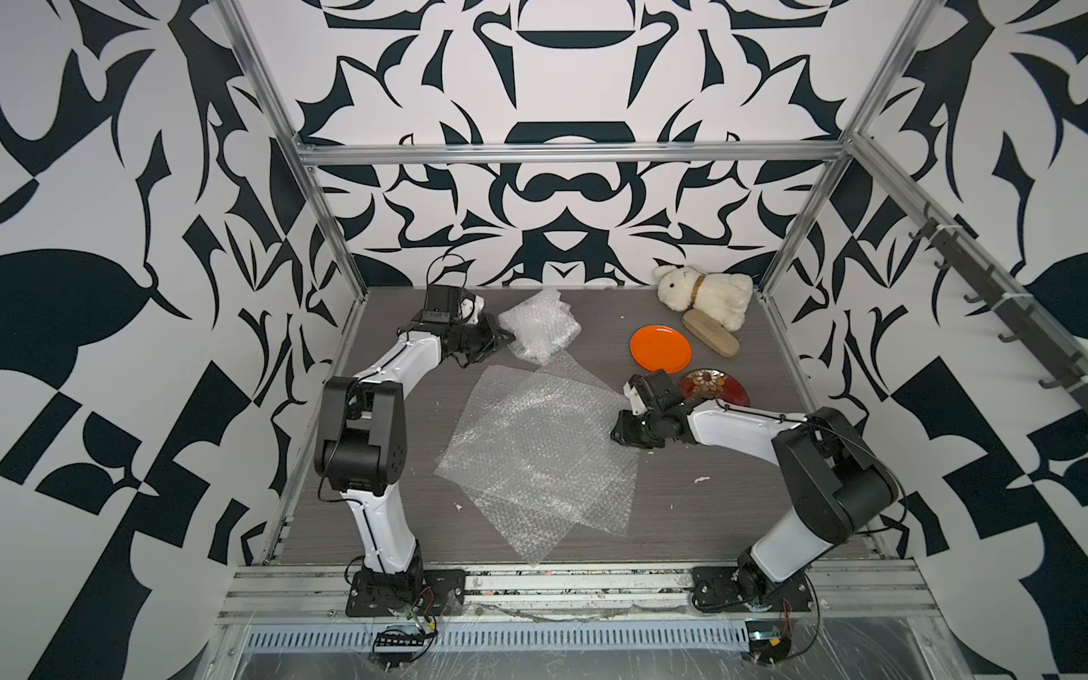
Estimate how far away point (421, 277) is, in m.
1.242
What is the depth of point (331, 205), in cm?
105.9
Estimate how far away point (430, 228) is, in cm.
112.2
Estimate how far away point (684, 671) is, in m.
0.690
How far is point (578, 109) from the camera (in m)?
0.886
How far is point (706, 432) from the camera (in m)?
0.649
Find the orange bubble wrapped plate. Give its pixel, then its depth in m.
(661, 349), 1.088 m
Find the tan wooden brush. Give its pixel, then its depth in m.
(712, 334), 1.092 m
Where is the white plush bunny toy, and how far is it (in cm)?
(723, 297), 109.3 cm
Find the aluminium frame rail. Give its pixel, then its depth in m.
(649, 147), 0.963 m
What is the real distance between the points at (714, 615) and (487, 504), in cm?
44.7
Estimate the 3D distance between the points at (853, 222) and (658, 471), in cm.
68.3
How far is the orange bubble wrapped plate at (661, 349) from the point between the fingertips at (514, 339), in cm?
39.1
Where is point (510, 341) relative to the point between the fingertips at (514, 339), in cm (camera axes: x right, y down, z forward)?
-0.7, 0.3, -2.5
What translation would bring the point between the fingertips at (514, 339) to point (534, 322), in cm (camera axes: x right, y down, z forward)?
4.4, -3.8, -1.4
